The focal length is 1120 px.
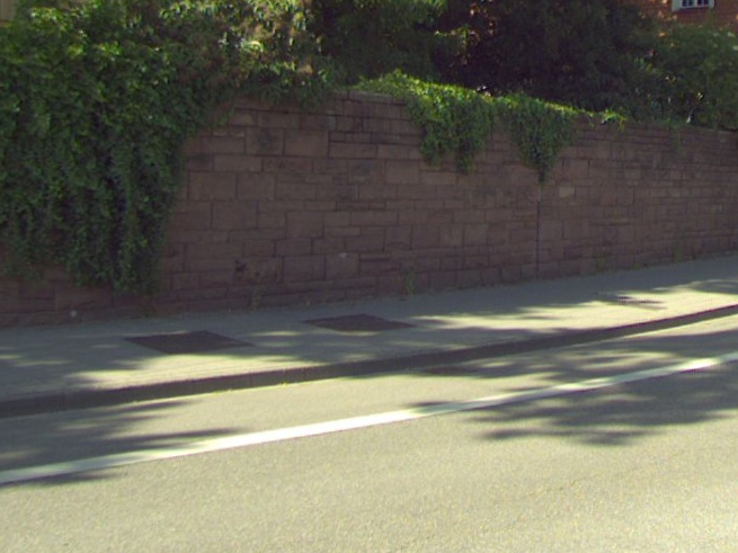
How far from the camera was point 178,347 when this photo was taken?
9.85 m

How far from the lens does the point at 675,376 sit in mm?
9200

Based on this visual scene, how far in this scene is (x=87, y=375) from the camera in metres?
8.67

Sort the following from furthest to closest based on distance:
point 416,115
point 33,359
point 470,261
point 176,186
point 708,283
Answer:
point 708,283
point 470,261
point 416,115
point 176,186
point 33,359

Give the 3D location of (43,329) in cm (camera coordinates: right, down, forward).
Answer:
(-291, 45, 1045)

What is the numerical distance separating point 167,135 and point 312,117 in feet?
6.79

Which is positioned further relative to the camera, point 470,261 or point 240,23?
point 470,261

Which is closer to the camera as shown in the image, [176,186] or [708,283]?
[176,186]

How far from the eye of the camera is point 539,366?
9.86 metres

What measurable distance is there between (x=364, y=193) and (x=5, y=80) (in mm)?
4448

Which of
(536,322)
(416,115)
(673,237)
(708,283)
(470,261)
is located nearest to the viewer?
(536,322)

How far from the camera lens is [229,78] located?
464 inches

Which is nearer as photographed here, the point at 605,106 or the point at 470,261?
the point at 470,261

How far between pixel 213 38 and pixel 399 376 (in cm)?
443

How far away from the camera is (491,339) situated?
1088 centimetres

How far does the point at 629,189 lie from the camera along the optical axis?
1783 cm

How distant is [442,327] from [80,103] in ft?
13.3

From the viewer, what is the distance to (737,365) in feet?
32.0

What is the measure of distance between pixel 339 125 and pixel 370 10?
4.62m

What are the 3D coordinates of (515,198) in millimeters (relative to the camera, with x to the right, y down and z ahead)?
(2049, -1038, 15362)

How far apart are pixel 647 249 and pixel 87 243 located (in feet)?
34.8

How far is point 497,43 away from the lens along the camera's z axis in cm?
1985

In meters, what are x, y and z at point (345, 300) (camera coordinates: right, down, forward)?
(-0.25, 0.25, 12.95)
